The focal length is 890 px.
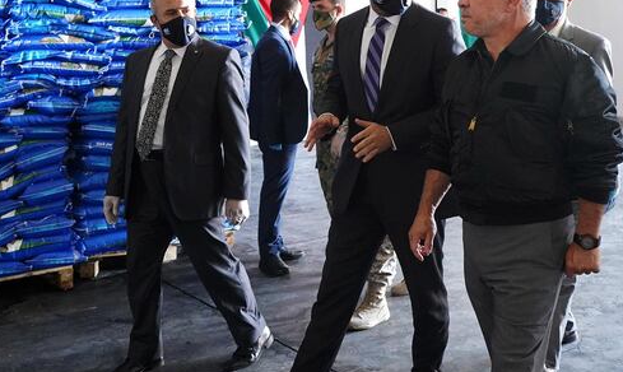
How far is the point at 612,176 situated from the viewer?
7.94ft

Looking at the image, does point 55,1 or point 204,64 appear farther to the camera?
point 55,1

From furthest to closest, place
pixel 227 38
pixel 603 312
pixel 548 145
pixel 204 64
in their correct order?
pixel 227 38 > pixel 603 312 > pixel 204 64 > pixel 548 145

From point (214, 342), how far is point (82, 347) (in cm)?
65

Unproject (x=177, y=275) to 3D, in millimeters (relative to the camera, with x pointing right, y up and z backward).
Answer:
(-851, -573, -5807)

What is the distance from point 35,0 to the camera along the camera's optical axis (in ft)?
17.2

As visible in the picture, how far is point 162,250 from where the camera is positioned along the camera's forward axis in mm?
4066

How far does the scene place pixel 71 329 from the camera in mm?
4796

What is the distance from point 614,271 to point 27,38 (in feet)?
12.4

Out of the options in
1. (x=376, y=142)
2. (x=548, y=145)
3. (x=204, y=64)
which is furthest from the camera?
(x=204, y=64)

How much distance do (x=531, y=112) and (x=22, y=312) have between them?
3584 mm

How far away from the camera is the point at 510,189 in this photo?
97.8 inches

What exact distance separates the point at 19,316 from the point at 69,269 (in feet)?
1.56

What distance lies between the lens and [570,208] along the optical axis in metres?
2.59

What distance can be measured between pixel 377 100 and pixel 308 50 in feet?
27.7

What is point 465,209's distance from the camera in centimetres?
263

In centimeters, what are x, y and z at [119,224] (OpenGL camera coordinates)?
(-121, -24, -577)

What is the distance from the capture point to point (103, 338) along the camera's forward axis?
15.2ft

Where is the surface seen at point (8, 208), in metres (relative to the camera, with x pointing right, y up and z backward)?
(-1.71, -0.12, -5.21)

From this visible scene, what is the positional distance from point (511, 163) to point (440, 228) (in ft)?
3.30

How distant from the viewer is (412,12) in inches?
128

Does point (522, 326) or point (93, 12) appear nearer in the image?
point (522, 326)
